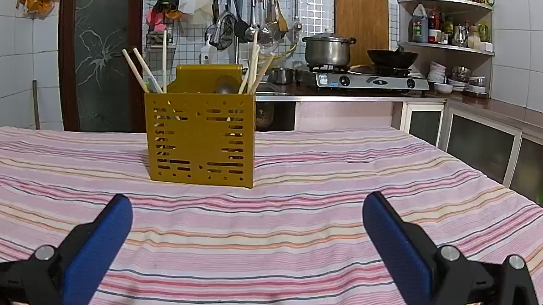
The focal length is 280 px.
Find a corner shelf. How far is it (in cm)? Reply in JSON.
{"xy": [445, 47], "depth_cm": 146.1}
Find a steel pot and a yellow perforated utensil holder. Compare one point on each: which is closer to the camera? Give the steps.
Steel pot: pixel (327, 50), depth ≈ 134.7 cm
Yellow perforated utensil holder: pixel (200, 139), depth ≈ 37.7 cm
Comparison: 37.7 < 134.7
Closer: yellow perforated utensil holder
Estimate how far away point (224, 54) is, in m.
1.608
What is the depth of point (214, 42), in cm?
158.5
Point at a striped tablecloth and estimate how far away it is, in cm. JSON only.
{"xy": [291, 177], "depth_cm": 39.8}
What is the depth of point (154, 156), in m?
0.388
